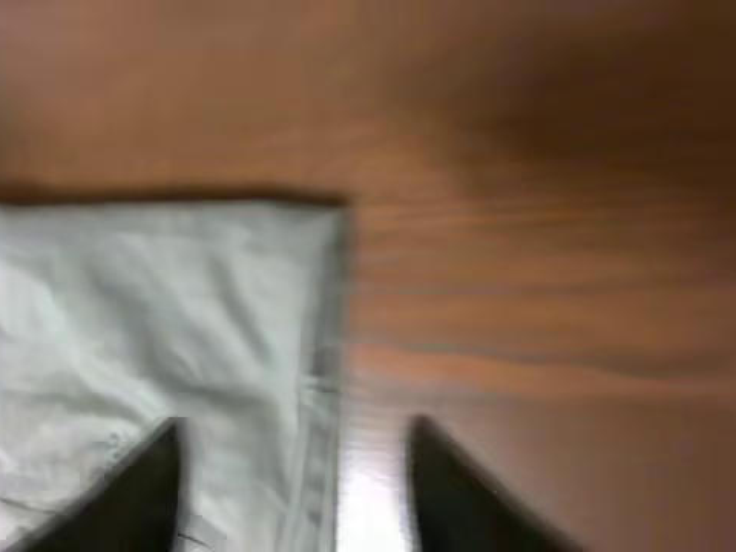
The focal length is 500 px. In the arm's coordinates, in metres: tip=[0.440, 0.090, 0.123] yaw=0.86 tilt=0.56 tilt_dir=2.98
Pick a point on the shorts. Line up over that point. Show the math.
Shorts: at (117, 338)
Spot straight below the gripper: (393, 362)
Gap right in the image ≈ -0.137 m
Gap up in the image ≈ 0.007 m
Image right, in the arm's axes = (cos(yaw), sin(yaw)) = (cos(0.86), sin(0.86)) = (0.652, 0.758)
Image up, in the arm's axes = (-sin(yaw), cos(yaw)) = (-0.758, 0.652)
Move = gap right × image right + gap up × image up = -0.137 × (0.652, 0.758) + 0.007 × (-0.758, 0.652) = (-0.095, -0.099) m
New position = tip + move = (0.440, 0.090) + (-0.095, -0.099) = (0.345, -0.009) m
Length of the move = √((-0.095)² + (-0.099)²) = 0.137 m
Lined up already (within 0.02 m)? 0.137 ≥ 0.02, so no
